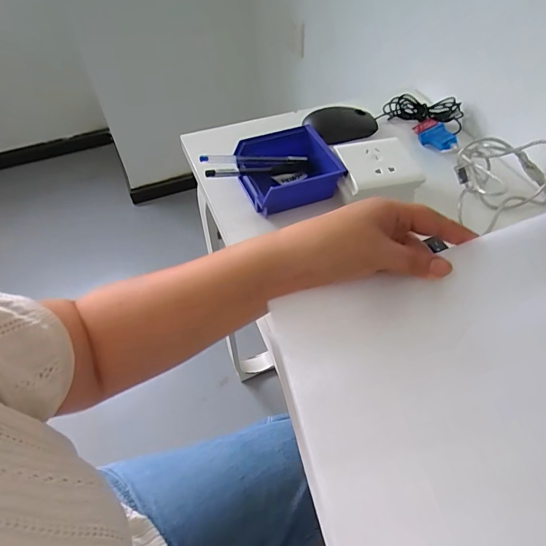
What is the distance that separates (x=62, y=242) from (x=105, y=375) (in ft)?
5.37

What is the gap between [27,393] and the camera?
26.7 centimetres

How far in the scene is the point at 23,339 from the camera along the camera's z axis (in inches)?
10.59

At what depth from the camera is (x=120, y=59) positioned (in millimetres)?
882

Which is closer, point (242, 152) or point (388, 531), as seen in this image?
point (388, 531)

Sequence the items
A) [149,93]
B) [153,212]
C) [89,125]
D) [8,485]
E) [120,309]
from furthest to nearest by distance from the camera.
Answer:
[153,212] > [89,125] > [149,93] > [120,309] > [8,485]

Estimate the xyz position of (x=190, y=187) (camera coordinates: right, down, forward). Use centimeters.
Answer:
(-30.1, -31.4, 150.0)

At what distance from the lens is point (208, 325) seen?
331mm

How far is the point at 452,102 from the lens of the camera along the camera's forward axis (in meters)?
0.59

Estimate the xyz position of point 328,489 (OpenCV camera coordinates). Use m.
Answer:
(0.035, 0.135, 0.257)

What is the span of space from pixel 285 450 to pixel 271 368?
60.6 cm

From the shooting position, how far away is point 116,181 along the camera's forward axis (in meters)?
1.56

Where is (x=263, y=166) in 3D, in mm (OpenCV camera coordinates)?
(-13, -136, 522)

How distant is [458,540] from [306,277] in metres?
0.18

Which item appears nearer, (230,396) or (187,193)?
(230,396)

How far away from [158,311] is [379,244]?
0.595 ft

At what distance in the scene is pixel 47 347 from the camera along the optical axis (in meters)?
0.29

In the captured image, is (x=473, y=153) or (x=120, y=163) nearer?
(x=473, y=153)

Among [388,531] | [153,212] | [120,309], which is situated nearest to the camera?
[388,531]

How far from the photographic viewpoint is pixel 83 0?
623 millimetres

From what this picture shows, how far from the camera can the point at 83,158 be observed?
156.6 centimetres

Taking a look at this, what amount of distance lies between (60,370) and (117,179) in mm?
1402

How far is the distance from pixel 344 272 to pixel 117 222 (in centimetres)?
155.4
